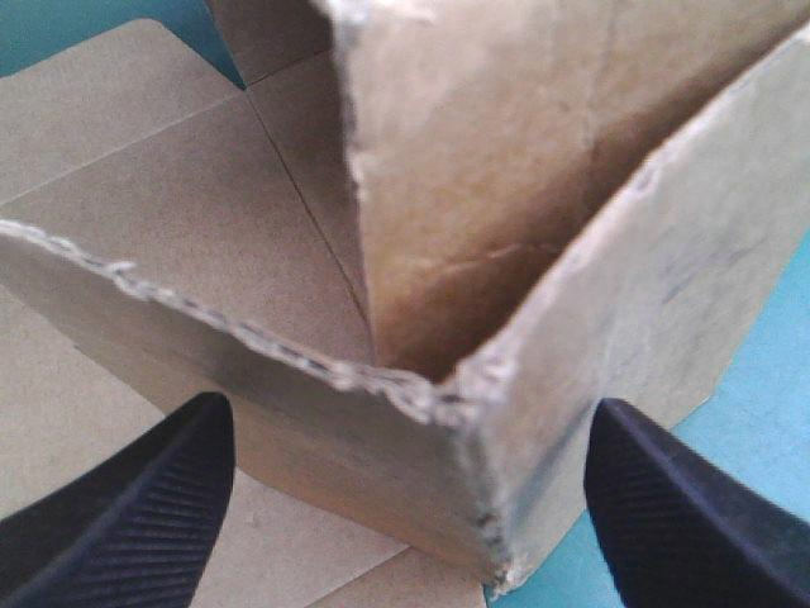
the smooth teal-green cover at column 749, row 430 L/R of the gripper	Right
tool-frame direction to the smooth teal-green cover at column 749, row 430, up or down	Down
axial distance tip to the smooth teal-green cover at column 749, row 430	9.0 cm
